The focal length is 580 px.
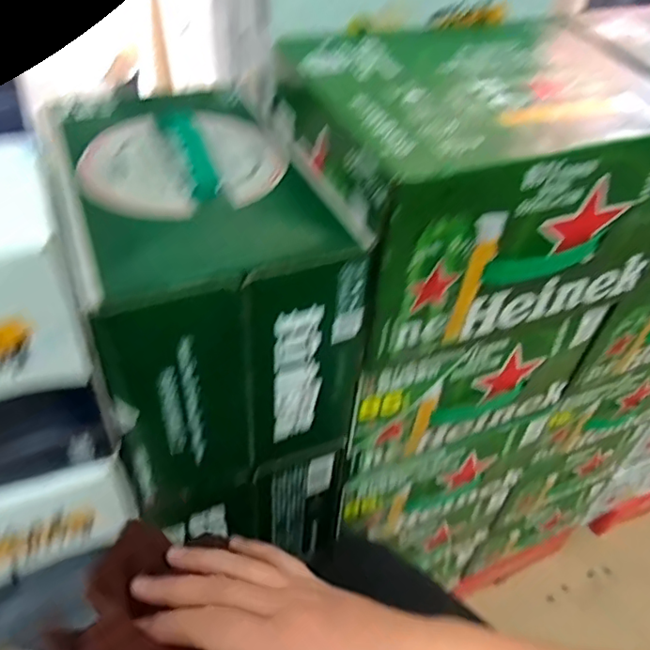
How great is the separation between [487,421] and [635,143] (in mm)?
316

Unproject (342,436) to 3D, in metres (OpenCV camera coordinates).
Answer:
(0.015, 0.096, 0.501)

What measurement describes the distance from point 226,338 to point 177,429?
0.084m

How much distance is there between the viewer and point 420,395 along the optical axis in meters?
0.508

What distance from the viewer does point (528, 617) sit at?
114.8cm

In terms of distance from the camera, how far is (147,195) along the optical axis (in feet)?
1.241

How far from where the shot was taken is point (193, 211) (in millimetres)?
371

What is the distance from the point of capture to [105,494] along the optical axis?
1.250ft

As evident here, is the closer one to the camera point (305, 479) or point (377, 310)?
point (377, 310)

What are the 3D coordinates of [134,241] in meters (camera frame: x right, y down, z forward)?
(-0.112, -0.049, 0.343)

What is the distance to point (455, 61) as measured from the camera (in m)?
0.447

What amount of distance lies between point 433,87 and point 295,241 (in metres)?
0.155

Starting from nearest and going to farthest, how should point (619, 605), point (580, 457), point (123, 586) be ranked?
1. point (123, 586)
2. point (580, 457)
3. point (619, 605)

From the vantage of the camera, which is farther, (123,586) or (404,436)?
(404,436)

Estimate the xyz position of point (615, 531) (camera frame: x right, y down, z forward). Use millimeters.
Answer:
(628, 445, 1254)

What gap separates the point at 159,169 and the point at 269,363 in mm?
155

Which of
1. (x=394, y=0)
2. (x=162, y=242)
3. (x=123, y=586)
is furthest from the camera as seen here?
(x=394, y=0)

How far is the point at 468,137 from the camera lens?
1.183 ft

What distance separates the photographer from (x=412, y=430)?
54.6 cm

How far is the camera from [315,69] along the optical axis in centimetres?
41.2

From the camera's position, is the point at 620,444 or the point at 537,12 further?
the point at 620,444

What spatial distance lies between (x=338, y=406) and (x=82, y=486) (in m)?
0.198

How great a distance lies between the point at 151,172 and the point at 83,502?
227 mm
